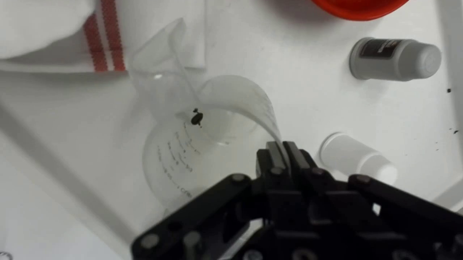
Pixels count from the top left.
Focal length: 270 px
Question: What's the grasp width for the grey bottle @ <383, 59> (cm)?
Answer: 4.0

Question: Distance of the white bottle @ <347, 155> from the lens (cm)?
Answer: 28.4

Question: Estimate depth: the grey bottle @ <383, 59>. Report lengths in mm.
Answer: 251

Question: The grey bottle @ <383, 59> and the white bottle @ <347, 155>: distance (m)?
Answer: 0.102

